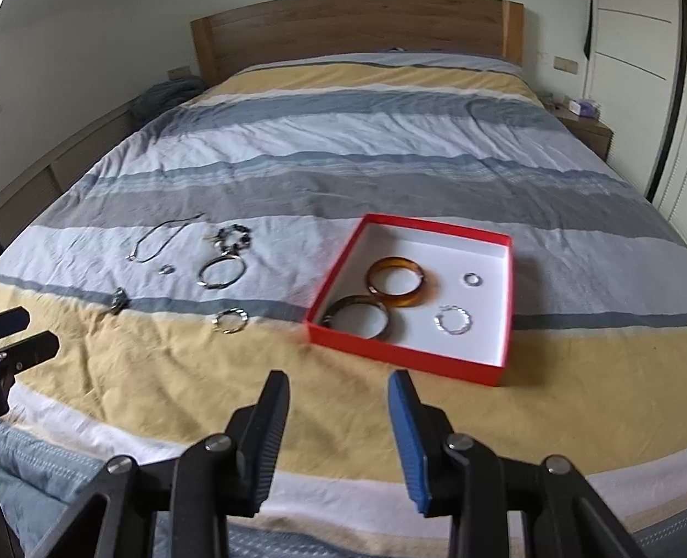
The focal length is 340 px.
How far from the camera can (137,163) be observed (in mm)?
857

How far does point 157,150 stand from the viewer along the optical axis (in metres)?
0.91

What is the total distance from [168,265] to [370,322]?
0.32 meters

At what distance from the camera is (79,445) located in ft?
0.85

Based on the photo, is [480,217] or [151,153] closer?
[480,217]

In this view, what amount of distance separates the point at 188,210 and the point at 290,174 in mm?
213

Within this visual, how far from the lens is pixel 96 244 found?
1.783ft

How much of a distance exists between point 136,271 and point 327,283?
0.33 meters

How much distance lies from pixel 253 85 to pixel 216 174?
0.90 meters

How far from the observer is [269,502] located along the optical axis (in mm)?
229

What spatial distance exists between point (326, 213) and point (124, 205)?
1.639 feet

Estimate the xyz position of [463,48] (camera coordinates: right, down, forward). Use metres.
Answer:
(0.640, -1.231, 1.399)

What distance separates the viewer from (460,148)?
0.71 metres

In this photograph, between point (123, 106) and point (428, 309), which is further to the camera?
point (123, 106)

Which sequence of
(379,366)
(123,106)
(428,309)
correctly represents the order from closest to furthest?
(379,366) < (428,309) < (123,106)

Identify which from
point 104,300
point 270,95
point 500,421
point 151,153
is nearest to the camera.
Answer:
point 500,421

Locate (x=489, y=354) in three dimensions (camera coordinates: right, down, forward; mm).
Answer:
(154, 79, 325)

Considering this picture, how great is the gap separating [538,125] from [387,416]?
106.3 cm

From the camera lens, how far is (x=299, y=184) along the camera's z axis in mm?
606

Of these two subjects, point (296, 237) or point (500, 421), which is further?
point (296, 237)

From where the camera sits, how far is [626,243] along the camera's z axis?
428 millimetres

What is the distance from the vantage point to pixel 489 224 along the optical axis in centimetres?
47.7

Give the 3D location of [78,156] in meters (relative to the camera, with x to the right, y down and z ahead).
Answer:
(-1.392, -0.668, 1.285)
